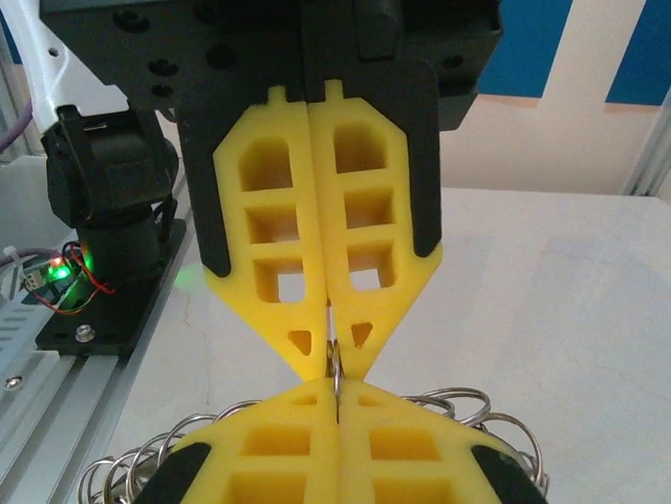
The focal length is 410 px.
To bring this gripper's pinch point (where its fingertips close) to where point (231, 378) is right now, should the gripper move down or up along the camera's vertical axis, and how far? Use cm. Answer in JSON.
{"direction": "down", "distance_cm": 5.7}

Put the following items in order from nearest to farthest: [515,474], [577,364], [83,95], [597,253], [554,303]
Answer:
1. [515,474]
2. [83,95]
3. [577,364]
4. [554,303]
5. [597,253]

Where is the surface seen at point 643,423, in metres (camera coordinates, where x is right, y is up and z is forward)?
(0.219, -0.121, 0.288)

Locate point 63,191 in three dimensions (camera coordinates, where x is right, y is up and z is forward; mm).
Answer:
(-194, 43, 293)

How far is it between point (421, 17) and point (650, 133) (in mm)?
779

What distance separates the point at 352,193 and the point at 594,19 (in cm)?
69.3

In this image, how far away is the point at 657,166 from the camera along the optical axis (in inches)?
27.15

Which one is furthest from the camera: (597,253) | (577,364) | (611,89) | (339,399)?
(611,89)

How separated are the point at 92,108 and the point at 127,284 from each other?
149 mm

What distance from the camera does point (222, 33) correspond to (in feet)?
0.28

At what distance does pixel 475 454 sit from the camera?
62 mm

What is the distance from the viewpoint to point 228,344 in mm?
321

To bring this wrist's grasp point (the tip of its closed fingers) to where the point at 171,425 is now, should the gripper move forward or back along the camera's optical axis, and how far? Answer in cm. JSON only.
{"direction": "forward", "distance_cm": 16.5}

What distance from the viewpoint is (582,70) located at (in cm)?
61.7

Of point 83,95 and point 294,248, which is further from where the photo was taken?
point 83,95

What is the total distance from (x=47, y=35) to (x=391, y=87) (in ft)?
0.95

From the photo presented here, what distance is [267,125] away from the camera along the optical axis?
0.08 metres

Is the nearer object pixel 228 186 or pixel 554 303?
pixel 228 186

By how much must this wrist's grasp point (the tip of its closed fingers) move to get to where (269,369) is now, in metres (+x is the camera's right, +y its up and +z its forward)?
(-0.048, -0.053, 0.210)

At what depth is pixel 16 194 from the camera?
50.6 centimetres

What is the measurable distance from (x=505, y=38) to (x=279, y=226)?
2.062 feet

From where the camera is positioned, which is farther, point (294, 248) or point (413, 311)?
point (413, 311)

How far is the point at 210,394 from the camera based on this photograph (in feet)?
0.92

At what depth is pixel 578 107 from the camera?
2.126ft

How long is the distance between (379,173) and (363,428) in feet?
0.16

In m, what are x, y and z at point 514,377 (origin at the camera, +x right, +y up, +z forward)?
(0.140, -0.097, 0.316)

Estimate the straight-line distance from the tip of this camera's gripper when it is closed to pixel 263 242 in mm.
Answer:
40
